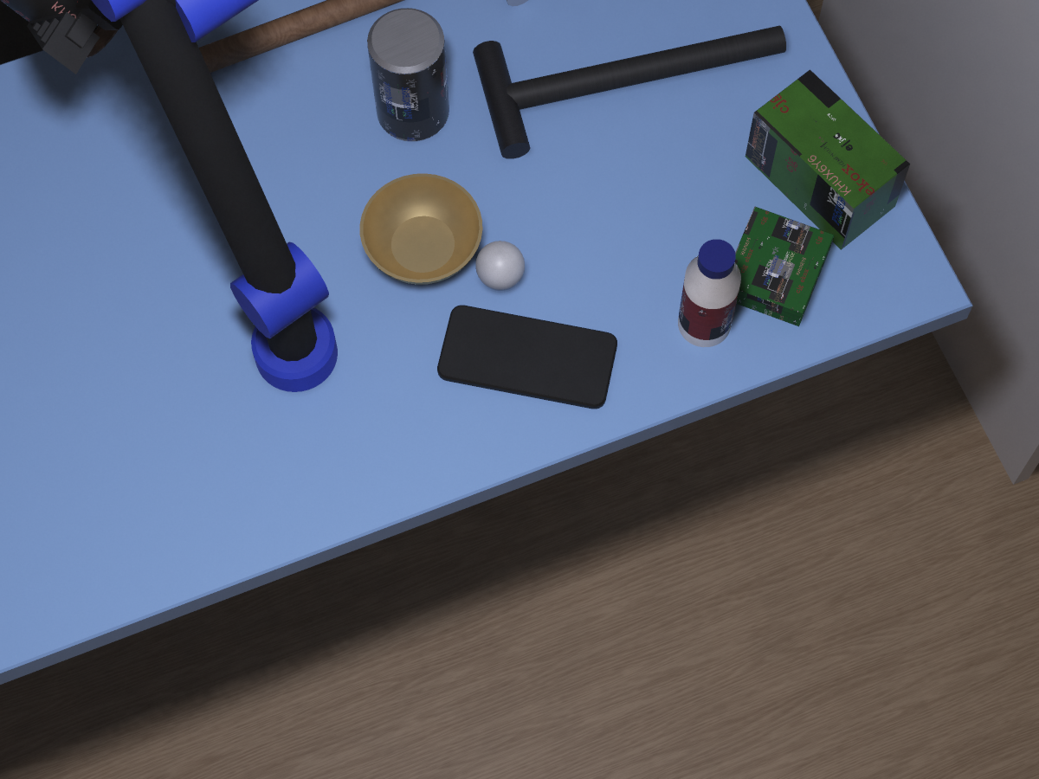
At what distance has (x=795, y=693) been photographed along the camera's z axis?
2224 mm

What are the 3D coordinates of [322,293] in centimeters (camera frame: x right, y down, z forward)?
(-15.8, -7.7, 159.8)

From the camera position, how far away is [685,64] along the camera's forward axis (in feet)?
5.943

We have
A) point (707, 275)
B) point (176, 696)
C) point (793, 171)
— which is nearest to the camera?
point (707, 275)

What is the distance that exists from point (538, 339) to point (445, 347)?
3.15 inches

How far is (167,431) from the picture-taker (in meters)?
1.695

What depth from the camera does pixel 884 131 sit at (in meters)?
2.314

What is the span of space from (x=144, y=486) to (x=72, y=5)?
39.8 centimetres

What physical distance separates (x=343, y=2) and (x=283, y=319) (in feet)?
1.281

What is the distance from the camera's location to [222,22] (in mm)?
1380

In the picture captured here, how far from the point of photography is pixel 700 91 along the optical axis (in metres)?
1.825

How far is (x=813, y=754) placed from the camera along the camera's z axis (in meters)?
2.197

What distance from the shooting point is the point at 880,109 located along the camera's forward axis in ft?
7.551

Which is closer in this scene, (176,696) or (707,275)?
(707,275)

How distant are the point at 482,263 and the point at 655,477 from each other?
0.673 m

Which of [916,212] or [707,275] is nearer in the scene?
[707,275]

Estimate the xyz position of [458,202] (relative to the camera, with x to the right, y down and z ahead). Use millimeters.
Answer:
(-54, -165, 1756)
